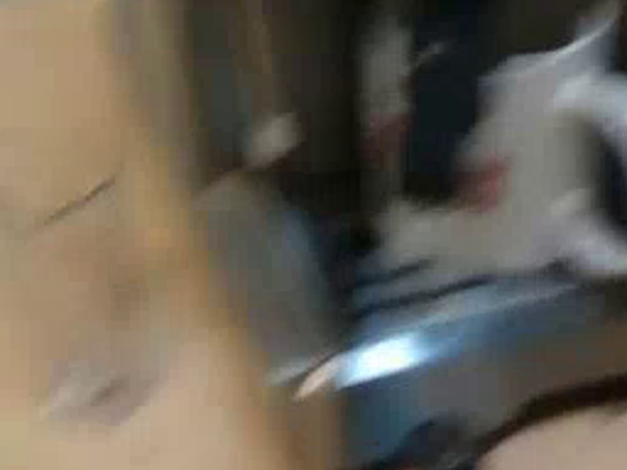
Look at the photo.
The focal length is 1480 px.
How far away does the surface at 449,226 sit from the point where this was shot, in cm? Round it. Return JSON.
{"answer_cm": 52}
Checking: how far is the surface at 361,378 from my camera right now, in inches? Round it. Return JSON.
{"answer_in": 20}
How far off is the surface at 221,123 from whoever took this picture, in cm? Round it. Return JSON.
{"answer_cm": 58}
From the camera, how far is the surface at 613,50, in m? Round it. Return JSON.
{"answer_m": 0.61}
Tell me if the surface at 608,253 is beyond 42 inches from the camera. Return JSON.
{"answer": false}
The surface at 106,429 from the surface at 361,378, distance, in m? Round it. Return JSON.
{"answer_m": 0.11}
